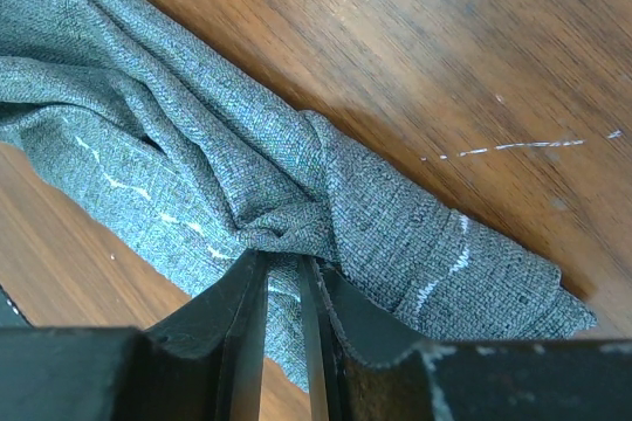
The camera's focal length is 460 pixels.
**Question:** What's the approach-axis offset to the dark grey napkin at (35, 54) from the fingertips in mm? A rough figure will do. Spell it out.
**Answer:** Sixty-three millimetres.

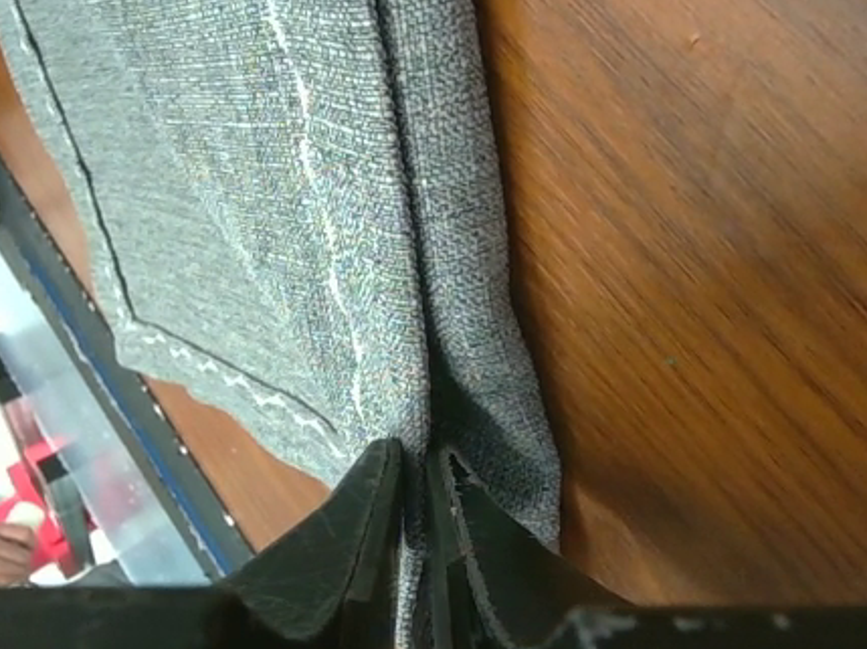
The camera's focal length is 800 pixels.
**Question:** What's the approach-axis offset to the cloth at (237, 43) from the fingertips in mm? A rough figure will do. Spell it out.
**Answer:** Sixty-seven millimetres.

